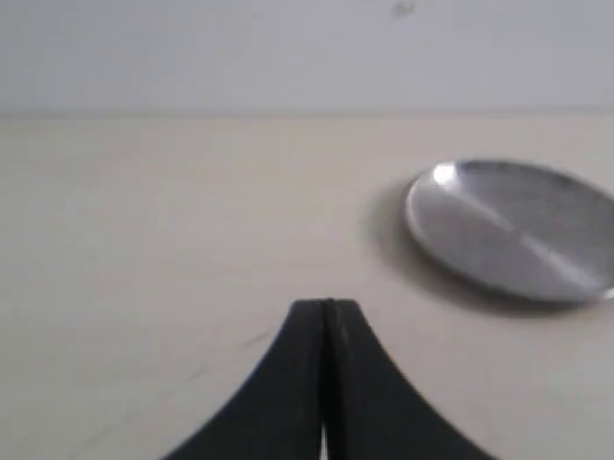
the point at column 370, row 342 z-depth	0.098 m
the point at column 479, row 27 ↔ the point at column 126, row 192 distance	0.433 m
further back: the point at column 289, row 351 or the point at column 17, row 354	the point at column 17, row 354
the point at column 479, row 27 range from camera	0.644 m
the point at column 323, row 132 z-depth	0.666 m
